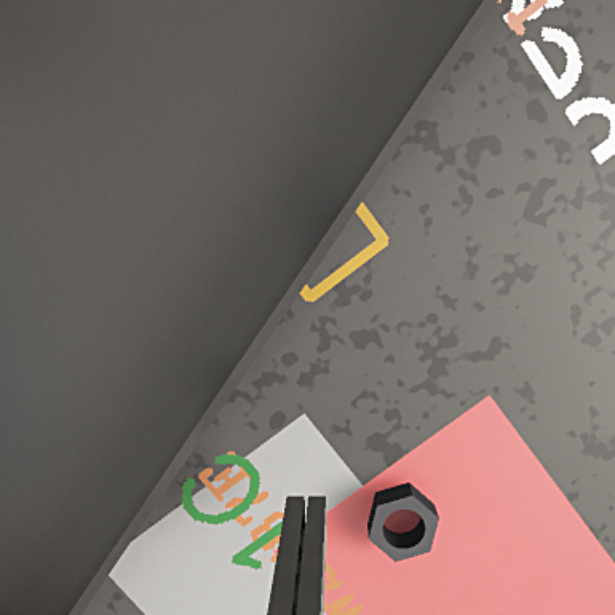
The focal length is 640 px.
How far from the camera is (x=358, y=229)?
0.615 feet

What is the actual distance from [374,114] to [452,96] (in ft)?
0.075

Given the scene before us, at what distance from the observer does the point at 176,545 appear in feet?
0.669

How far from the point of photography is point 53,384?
0.640 ft

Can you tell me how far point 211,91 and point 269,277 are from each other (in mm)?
52

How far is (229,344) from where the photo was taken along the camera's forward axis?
0.626 ft

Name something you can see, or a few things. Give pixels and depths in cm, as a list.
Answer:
- nut (409, 539): 19.5 cm
- tray (130, 208): 18.7 cm

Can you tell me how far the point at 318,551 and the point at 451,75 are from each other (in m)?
0.131

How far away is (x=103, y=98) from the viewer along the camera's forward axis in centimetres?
18.3

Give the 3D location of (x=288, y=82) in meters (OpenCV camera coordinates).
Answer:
(-0.005, -0.061, 0.180)

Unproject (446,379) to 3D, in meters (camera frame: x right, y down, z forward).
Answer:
(0.042, 0.022, 0.192)

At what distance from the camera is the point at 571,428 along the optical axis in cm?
19.3

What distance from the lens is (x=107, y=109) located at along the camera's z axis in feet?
0.601

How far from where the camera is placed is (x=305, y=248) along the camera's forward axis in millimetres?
186
